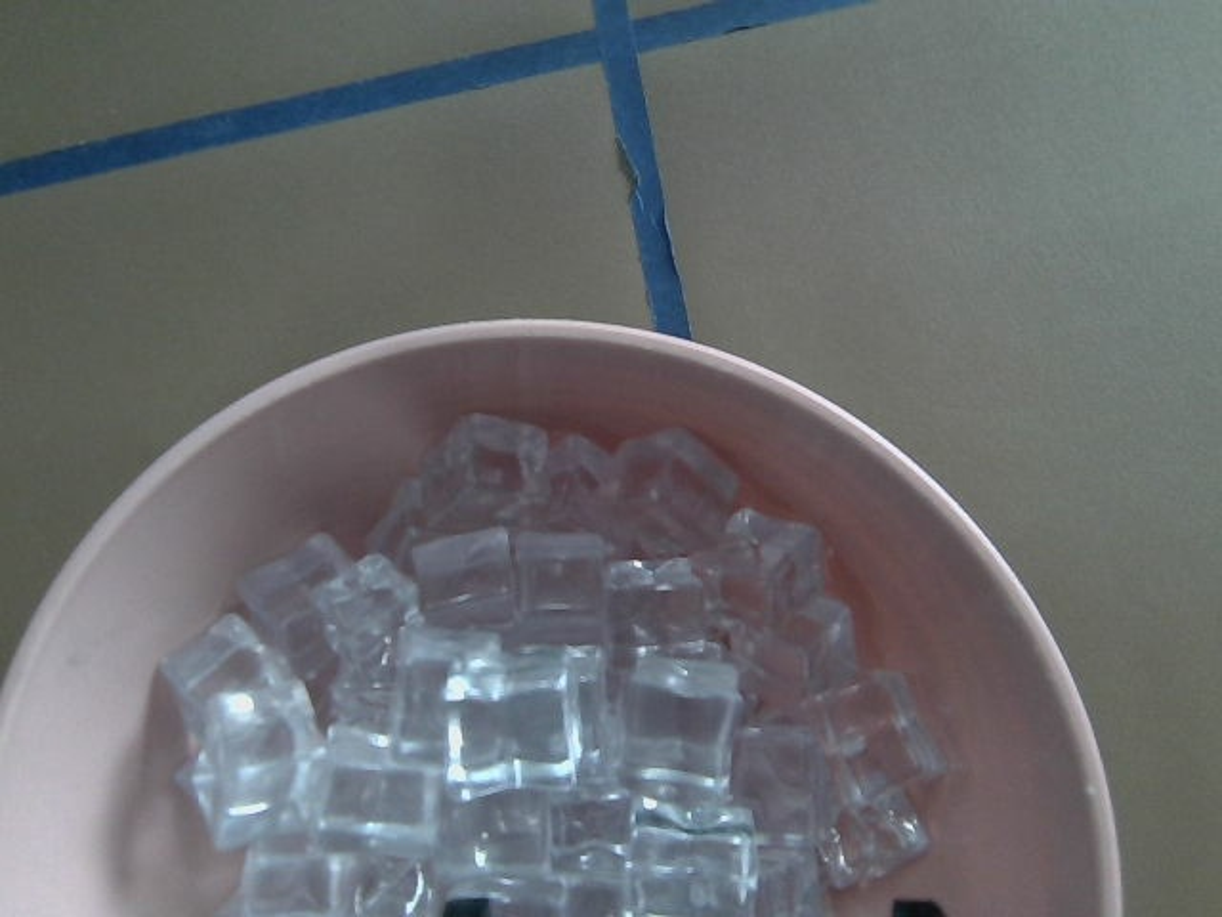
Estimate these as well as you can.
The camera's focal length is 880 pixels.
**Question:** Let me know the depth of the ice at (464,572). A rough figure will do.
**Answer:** About 20 cm

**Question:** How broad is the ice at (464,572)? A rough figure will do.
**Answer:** About 2 cm

